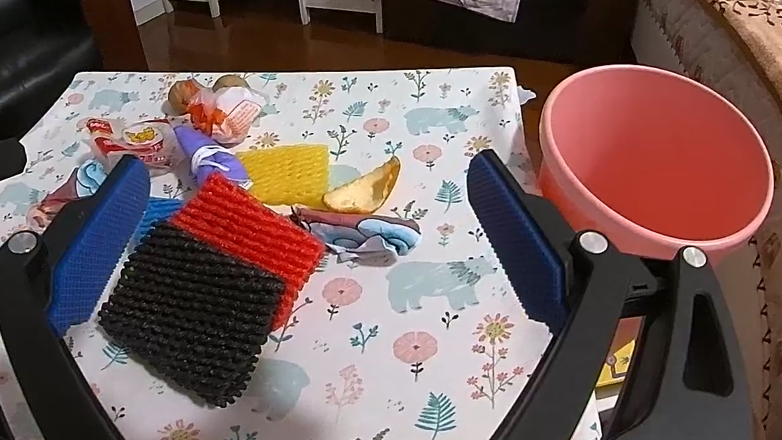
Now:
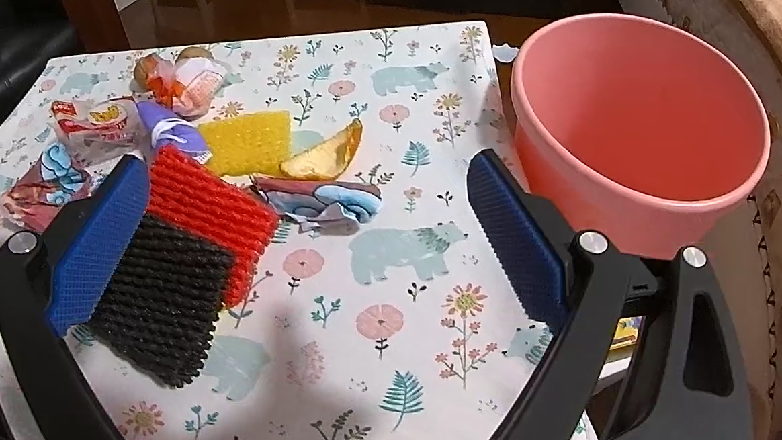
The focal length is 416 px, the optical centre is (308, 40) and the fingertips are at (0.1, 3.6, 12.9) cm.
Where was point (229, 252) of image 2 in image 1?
[281, 279]
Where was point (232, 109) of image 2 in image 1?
[269, 140]
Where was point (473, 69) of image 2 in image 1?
[502, 113]
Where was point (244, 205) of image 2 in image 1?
[292, 235]
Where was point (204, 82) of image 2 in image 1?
[244, 111]
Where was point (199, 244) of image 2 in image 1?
[254, 271]
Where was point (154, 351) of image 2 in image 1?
[199, 372]
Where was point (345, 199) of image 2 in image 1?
[387, 233]
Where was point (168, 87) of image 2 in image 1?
[208, 114]
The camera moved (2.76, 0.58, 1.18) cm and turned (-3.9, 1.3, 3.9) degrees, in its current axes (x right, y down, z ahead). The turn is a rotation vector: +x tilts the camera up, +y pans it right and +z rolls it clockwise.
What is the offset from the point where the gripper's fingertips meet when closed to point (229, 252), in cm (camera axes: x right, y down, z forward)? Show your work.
In image 1: (281, 279)
Lens distortion: too large to triangulate
Depth by eye ≈ 17.2 cm
Right of the camera ≈ -3.7 cm
Down from the camera ≈ 9.8 cm
Offset = (right, down, depth) - fingertips = (-3.7, 9.8, 17.2) - (0.1, 3.6, 12.9) = (-3.8, 6.2, 4.3) cm
Would the fingertips close on that exact spot? no
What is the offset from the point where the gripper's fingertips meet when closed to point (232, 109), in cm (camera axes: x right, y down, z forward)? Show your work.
In image 1: (269, 140)
Lens distortion: small
Without the rotation = (269, 140) rotated by (3.9, -1.3, -3.9) degrees = (266, 113)
Parallax in x = 266 - 232 = 34 px
Pixels from centre = 266 - 308 = -42 px
Depth = (focal length · move right - pixels from centre · move ahead) / parallax = (416 · 2.76 - (-42) · 1.18) / 34 = (1148.16 - (-49.56)) / 34 = 1197.72 / 34 = 35.2 cm
Right of the camera ≈ -6.6 cm
Down from the camera ≈ 6.0 cm
Offset = (right, down, depth) - fingertips = (-6.6, 6.0, 35.2) - (0.1, 3.6, 12.9) = (-6.7, 2.4, 22.3) cm
Would the fingertips close on that exact spot? no
